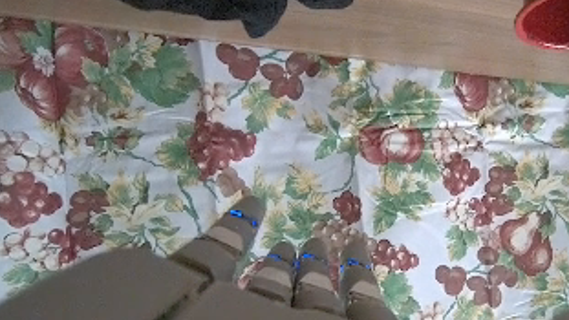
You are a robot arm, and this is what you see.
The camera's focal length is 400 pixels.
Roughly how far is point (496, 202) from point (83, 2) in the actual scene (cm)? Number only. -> 57.0
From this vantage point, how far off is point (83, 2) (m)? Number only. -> 0.542
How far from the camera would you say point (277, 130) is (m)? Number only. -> 0.601
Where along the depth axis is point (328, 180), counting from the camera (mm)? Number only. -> 579
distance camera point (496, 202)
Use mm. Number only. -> 558
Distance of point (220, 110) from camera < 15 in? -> No
